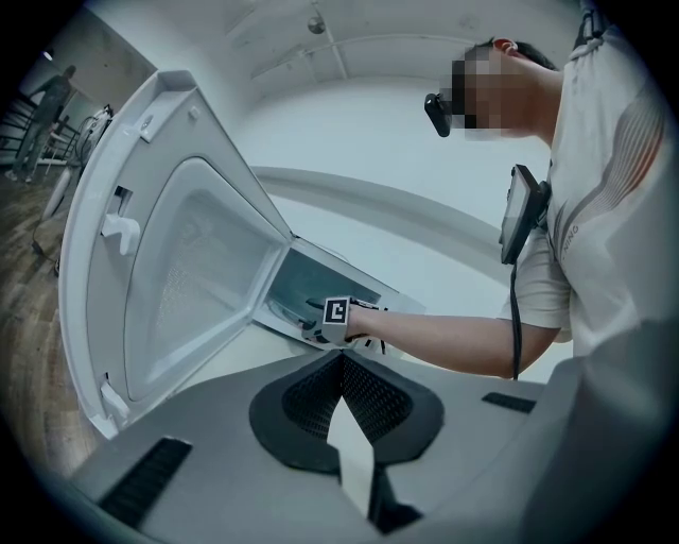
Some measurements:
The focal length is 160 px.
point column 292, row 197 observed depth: 112.6 centimeters
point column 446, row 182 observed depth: 62.9 centimeters
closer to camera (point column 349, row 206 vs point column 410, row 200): point column 410, row 200
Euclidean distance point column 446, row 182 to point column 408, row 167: 20.3 centimeters
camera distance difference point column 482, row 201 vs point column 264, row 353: 26.2 centimeters
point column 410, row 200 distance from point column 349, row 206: 37.0 centimeters
